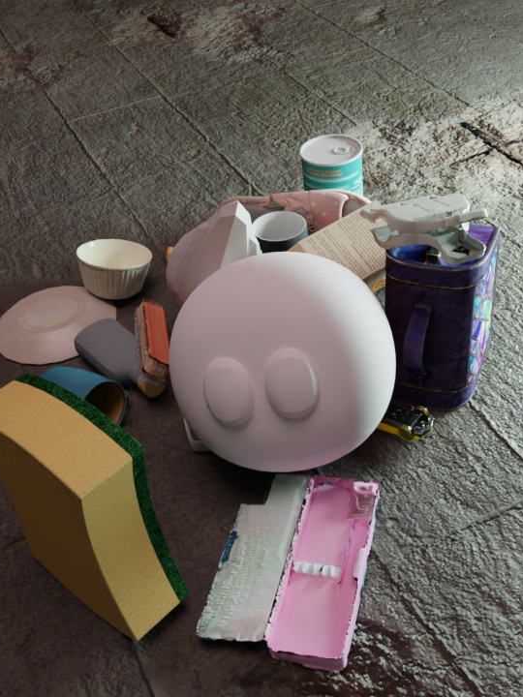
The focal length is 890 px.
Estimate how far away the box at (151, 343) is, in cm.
122.3
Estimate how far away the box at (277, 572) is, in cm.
96.6
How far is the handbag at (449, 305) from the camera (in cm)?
114.4
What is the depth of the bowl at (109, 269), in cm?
138.6
